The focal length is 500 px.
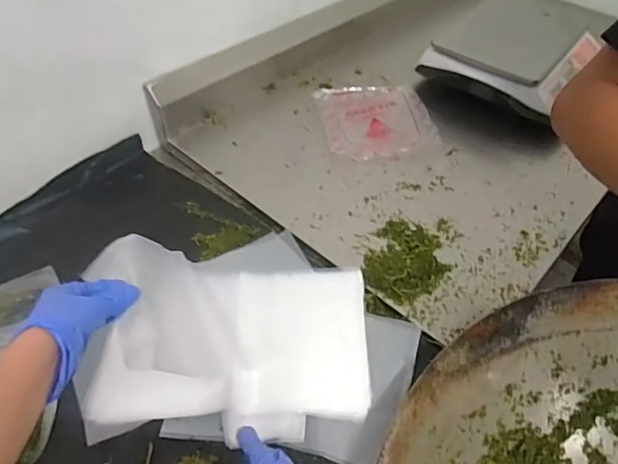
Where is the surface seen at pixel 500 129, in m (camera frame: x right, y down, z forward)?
(0.397, -0.213, 1.005)

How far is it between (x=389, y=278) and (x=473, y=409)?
209mm

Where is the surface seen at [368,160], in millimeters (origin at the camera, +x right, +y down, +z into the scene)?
(109, -129, 904)

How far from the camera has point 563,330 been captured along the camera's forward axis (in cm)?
68.8

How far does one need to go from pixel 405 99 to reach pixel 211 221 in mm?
464

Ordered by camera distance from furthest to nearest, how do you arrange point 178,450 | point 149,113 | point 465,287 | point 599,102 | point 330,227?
point 149,113 > point 330,227 > point 465,287 > point 178,450 > point 599,102

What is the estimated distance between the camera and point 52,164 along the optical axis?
86.7 cm

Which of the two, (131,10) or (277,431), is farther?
(131,10)

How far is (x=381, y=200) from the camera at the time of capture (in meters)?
0.84

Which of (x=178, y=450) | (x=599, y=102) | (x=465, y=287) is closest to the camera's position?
(x=599, y=102)

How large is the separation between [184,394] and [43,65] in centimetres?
54.1

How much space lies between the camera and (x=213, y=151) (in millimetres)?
925

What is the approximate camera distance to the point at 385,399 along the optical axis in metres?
0.63

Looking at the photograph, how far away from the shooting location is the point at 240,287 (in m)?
0.72

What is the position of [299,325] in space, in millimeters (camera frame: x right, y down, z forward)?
(-13, 129, 688)

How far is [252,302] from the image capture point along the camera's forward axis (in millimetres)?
703

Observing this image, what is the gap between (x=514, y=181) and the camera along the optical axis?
88.9 centimetres

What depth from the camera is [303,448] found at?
1.905 ft

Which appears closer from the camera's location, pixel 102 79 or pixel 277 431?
pixel 277 431

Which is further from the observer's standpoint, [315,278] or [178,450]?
[315,278]

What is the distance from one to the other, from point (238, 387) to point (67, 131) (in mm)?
533

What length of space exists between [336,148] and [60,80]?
460 millimetres

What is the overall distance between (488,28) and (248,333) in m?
0.86
